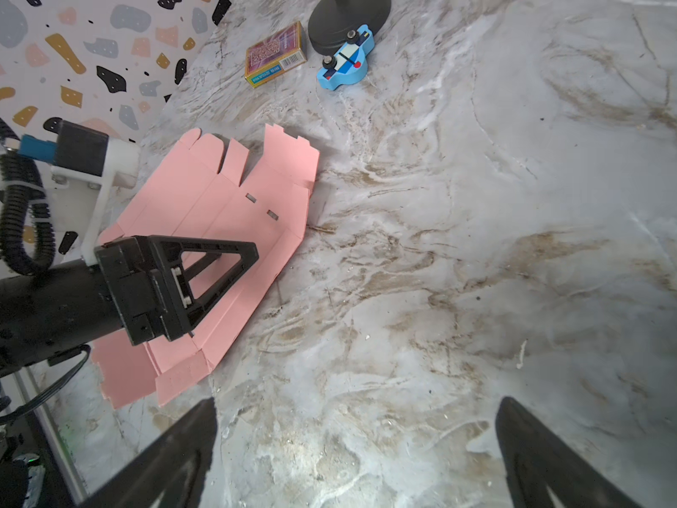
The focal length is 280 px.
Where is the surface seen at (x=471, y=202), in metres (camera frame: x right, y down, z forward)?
(0.112, -0.041, 0.232)

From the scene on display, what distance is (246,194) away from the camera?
13.38 inches

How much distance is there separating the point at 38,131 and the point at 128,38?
20.1 cm

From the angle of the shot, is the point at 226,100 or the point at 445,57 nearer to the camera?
the point at 445,57

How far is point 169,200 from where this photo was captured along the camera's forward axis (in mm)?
347

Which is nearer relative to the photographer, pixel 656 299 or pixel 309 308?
pixel 656 299

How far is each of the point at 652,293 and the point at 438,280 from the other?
12.9 centimetres

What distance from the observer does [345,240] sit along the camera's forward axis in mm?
272

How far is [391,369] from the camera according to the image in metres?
0.217

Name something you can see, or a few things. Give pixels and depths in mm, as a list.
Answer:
- blue toy car (347, 59): 327 mm
- small card pack (276, 53): 391 mm

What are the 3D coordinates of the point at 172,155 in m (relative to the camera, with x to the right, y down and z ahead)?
(-0.199, -0.112, 0.358)

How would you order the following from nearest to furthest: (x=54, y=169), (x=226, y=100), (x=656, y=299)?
(x=656, y=299)
(x=54, y=169)
(x=226, y=100)

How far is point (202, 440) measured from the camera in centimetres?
9.0

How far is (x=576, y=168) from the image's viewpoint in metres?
0.205

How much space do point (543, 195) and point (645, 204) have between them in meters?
0.060

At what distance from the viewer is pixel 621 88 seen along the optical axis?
0.209 metres

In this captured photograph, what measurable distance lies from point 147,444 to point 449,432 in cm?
28.8

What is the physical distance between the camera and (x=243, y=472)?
242 mm
